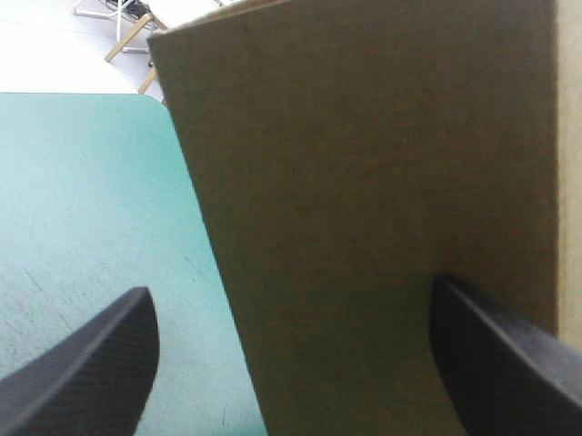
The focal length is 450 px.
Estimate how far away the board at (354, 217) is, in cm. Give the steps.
Actual size: about 9.1 cm
Edges: (203, 219), (556, 216)
Size in the image = sqrt((556 - 203)^2 + (219 - 216)^2) = 353 px
Depth = focal length * actual size / size in the image = 450 * 9.1 / 353 = 11.6 cm
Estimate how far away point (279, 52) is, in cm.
10.8
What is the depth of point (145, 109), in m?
0.93
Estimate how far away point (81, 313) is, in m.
0.46
